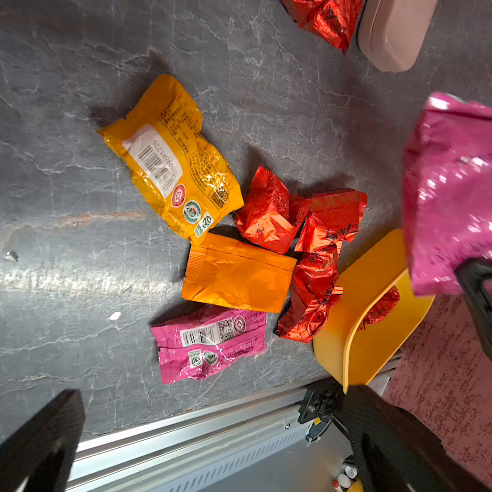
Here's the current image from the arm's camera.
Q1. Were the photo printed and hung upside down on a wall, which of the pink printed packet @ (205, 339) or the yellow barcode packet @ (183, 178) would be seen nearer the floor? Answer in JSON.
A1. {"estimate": "the yellow barcode packet"}

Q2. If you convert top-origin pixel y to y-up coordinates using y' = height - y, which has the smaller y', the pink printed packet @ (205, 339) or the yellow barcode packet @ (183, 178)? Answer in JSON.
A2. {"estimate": "the pink printed packet"}

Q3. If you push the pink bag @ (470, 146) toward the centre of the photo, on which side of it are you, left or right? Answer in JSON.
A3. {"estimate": "right"}

